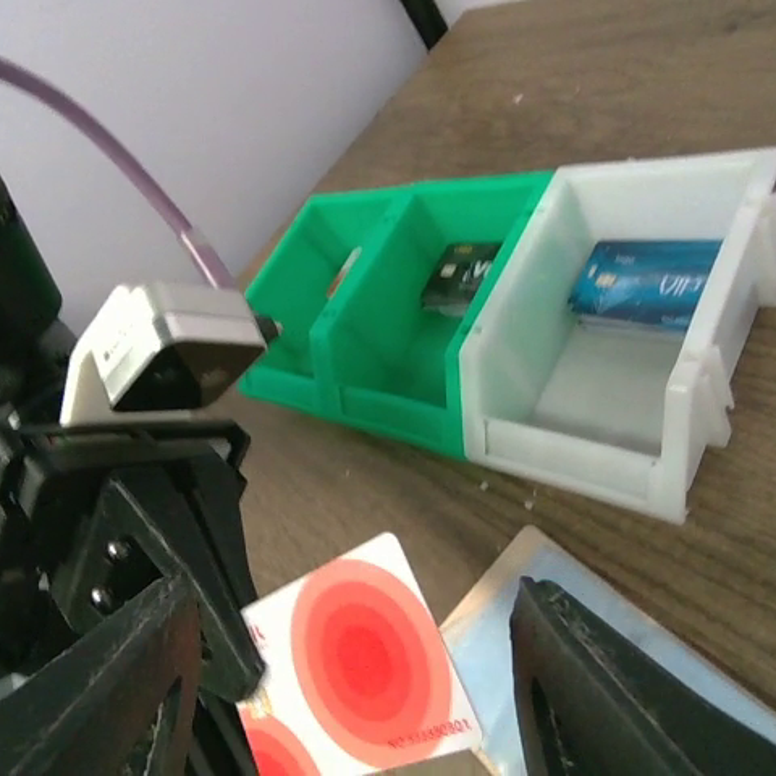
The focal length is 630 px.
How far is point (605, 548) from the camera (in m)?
0.324
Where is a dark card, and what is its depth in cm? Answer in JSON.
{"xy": [461, 275], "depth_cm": 46.1}
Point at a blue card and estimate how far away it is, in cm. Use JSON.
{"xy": [644, 283], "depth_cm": 36.6}
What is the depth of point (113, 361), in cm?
19.3
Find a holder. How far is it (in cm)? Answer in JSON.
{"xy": [482, 645], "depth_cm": 32.4}
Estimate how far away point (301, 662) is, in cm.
18.2
